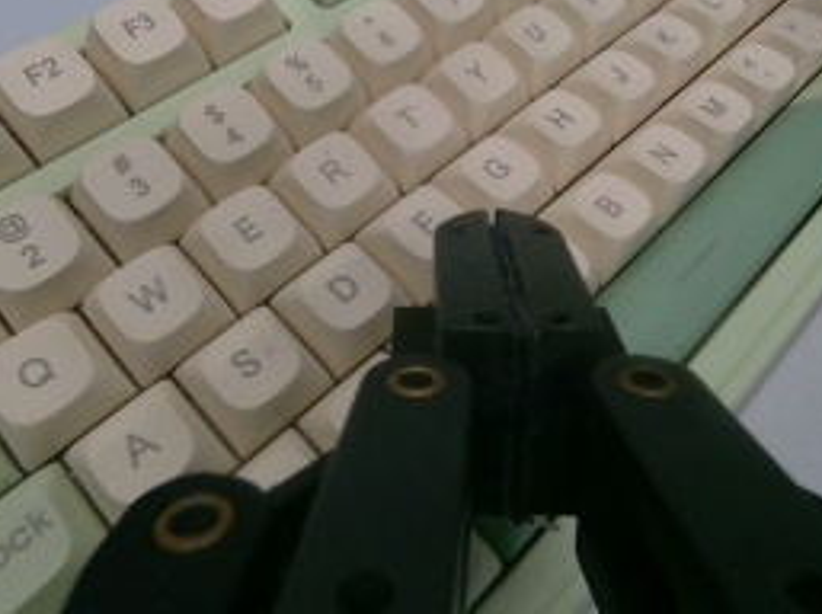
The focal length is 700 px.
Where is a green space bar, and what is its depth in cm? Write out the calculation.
Pixel: (670, 295)
Edge pixels: (698, 195), (767, 257)
Size in the image = √((767 - 698)² + (257 - 195)²) = 93 px
Actual size ≈ 1.7 cm
Depth = focal length · actual size / size in the image = 700 · 1.7 / 93 = 12.8 cm
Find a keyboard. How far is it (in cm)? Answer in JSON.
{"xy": [628, 43], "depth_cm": 15.4}
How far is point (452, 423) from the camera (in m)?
0.06
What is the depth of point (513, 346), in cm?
7.1
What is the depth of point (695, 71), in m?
0.16
